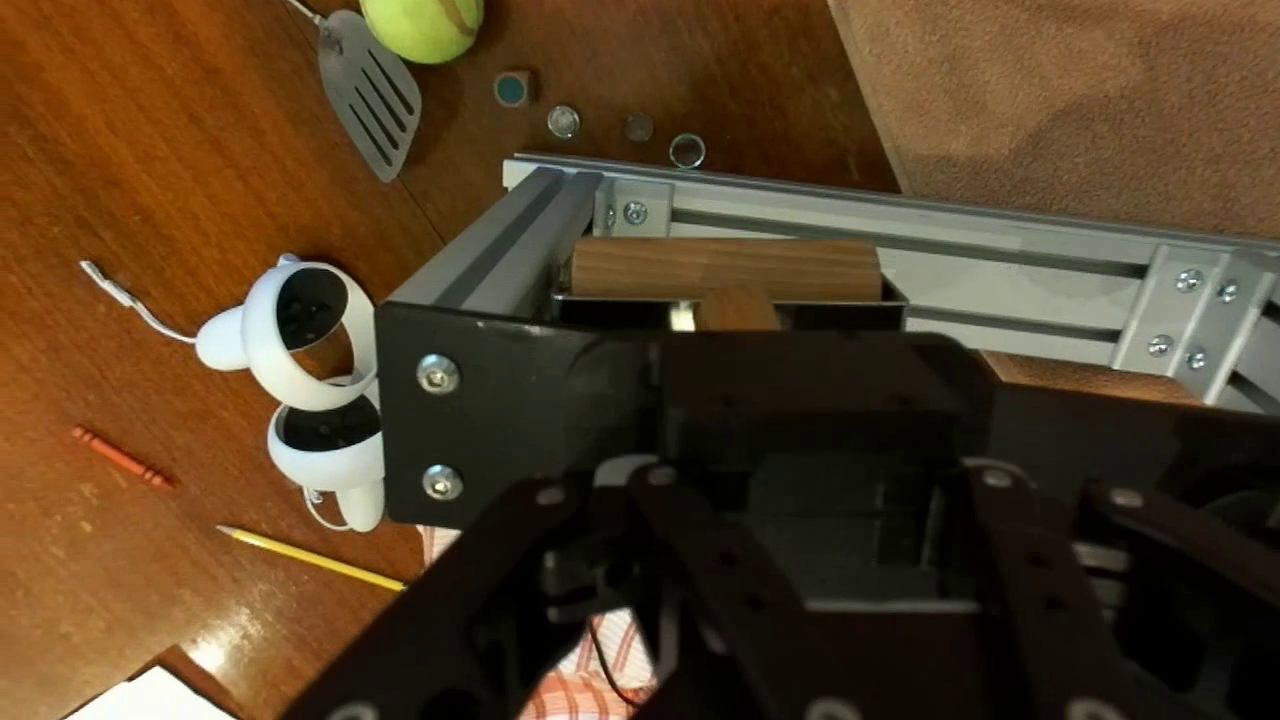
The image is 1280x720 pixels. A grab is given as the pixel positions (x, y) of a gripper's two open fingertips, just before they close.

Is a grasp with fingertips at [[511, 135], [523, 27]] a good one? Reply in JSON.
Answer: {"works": false, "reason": "blocked"}

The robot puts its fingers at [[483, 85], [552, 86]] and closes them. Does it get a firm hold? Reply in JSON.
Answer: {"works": true}

